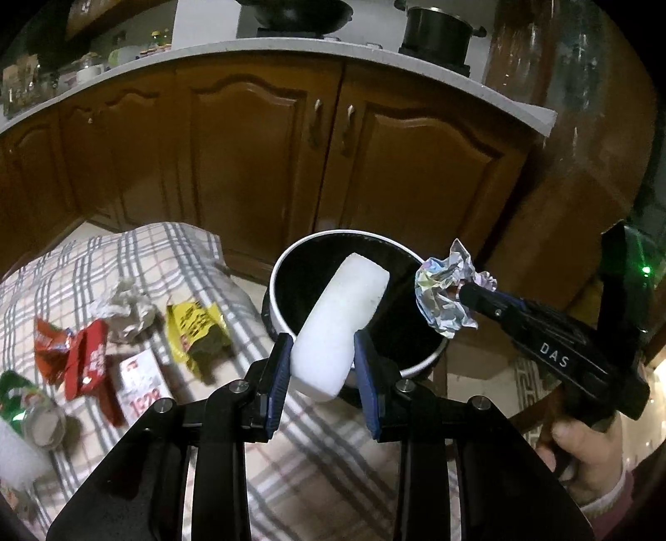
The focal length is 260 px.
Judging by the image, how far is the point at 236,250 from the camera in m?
0.82

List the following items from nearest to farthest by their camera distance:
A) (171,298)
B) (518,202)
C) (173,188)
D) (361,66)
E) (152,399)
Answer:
(152,399), (171,298), (361,66), (518,202), (173,188)

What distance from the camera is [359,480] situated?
139 millimetres

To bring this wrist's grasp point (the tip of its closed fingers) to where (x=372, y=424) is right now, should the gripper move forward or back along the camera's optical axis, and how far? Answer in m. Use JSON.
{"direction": "back", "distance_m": 0.063}

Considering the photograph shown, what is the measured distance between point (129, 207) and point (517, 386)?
1733mm

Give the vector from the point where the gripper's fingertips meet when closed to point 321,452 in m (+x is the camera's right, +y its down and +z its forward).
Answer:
(0.001, 0.097, 0.023)

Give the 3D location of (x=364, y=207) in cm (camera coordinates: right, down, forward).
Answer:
(10.8, -16.0, 60.7)

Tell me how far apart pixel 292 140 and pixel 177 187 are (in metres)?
0.43

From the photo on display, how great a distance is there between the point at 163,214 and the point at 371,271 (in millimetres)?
912

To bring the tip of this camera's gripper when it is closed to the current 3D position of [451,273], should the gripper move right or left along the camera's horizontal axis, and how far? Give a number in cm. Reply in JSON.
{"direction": "right", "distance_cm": 9.9}

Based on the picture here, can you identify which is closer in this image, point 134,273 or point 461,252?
point 461,252

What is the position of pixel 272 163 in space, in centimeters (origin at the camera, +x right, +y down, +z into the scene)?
(-11.9, -26.8, 58.3)

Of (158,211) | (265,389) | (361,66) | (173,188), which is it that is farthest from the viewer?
(158,211)

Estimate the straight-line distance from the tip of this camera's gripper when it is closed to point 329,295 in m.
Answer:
0.02

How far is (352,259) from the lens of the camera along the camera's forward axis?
147mm

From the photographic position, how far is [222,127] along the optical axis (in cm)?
54.0

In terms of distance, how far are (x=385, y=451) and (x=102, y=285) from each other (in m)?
0.34

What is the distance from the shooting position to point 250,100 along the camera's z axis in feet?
1.58

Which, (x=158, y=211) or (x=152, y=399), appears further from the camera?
(x=158, y=211)

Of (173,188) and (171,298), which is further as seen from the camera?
(173,188)

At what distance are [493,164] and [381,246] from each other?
0.39 meters

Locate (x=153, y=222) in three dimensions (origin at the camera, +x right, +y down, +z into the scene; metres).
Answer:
(-0.651, -0.197, 0.835)

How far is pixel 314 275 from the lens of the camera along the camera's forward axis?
1.102 feet

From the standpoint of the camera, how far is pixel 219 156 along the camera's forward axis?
0.60 meters

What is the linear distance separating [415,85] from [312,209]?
39.5 cm

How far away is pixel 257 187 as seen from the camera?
0.64 metres

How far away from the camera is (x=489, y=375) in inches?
29.09
